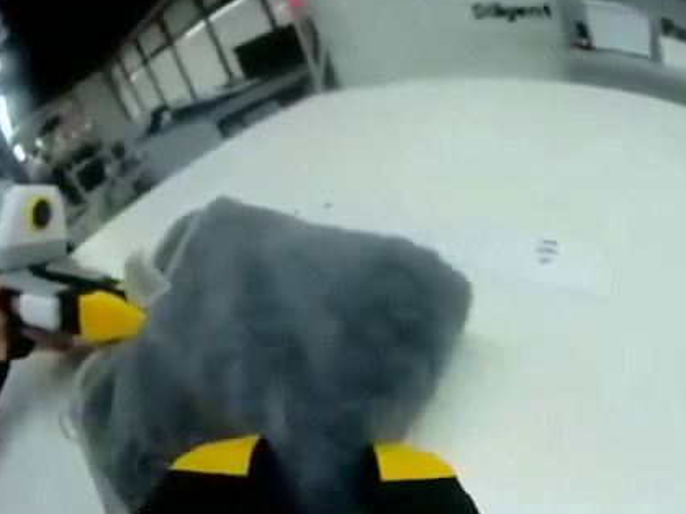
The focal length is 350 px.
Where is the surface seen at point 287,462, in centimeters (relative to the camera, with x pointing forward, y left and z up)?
(9.7, 1.7, -6.6)

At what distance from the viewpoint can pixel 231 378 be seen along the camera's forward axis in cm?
12.5

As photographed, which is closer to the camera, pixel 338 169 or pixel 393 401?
pixel 393 401

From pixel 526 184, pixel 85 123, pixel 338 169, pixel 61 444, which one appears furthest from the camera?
pixel 85 123

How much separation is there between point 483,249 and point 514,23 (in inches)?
90.82

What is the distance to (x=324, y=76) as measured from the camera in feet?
7.940

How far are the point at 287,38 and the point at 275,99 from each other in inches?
48.18

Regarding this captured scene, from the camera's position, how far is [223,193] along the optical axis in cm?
47.7

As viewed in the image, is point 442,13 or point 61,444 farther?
point 442,13

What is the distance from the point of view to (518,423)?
5.22 inches

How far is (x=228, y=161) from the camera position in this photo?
0.631 metres

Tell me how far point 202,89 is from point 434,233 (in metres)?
4.907

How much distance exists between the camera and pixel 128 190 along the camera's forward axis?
3.371 metres

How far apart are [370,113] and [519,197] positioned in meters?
0.411

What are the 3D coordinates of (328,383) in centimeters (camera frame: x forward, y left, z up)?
(11.3, 0.4, -4.3)

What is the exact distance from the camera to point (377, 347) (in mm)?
121

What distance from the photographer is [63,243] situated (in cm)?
22.4

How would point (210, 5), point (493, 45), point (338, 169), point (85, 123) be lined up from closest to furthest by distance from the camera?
point (338, 169) → point (493, 45) → point (210, 5) → point (85, 123)

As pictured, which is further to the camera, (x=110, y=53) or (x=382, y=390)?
(x=110, y=53)

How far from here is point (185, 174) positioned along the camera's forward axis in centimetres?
66.8

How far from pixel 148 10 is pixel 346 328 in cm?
555.9

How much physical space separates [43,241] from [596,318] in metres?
0.393

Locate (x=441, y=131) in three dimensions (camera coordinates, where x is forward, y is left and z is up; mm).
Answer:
(445, -137, 172)
